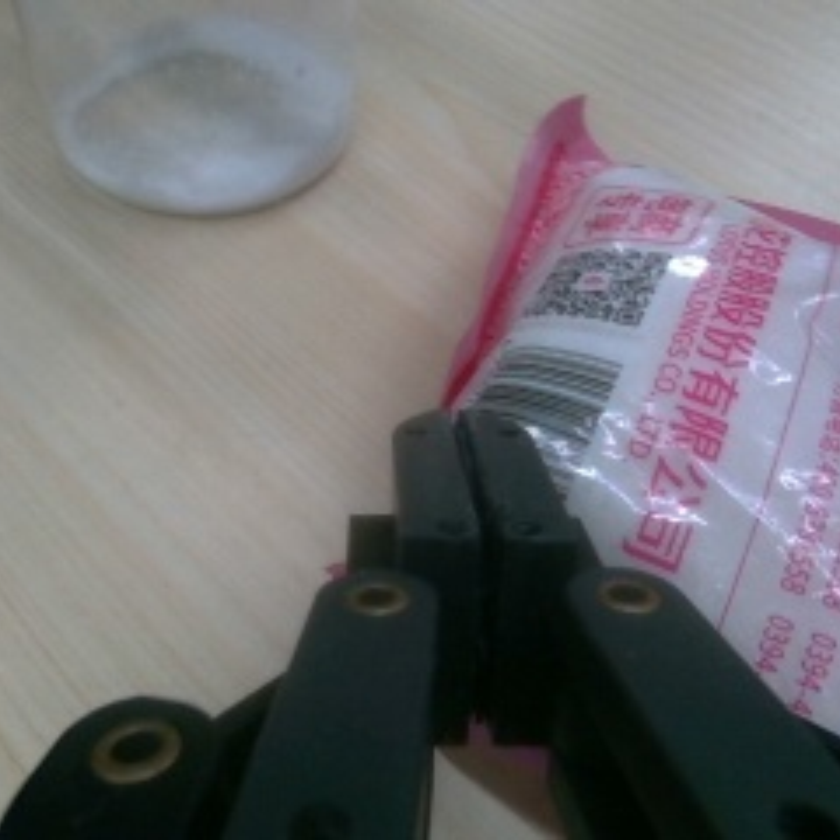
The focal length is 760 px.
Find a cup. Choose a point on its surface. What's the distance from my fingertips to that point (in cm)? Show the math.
Where the fingertips would meet: pixel (443, 464), depth ≈ 11.2 cm
Cup: pixel (218, 106), depth ≈ 18.1 cm
Forward = object depth − fingertip depth = 18.1 − 11.2 = 6.9 cm
Right of the fingertips ≈ -4.8 cm
Down from the fingertips ≈ -8.1 cm
Straight-line distance = √(forward² + right² + down²) = √(6.9² + (-4.8)² + (-8.1)²) = 11.7 cm
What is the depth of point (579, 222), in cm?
14.7
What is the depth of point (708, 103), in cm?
24.2
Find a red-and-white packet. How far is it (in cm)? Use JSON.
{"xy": [820, 411], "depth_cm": 12.1}
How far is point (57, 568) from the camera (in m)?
0.14
